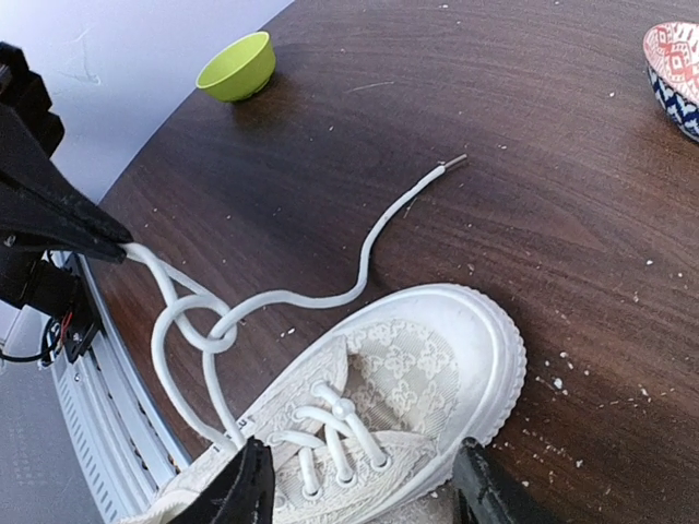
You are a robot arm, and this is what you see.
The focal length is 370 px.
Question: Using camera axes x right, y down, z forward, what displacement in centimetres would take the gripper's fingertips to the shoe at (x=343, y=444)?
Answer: (-0.7, 2.3, 5.1)

